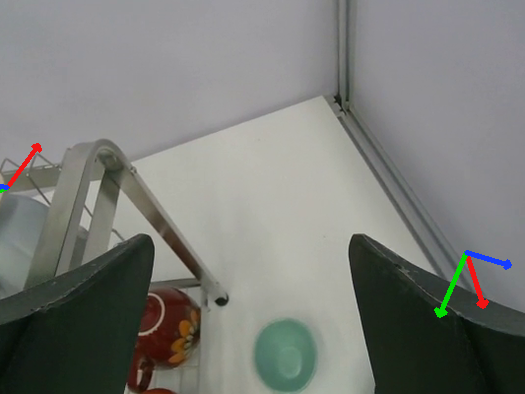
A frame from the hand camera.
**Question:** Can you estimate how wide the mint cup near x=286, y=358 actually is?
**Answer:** 9cm.

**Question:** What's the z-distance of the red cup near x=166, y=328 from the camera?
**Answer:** 50cm.

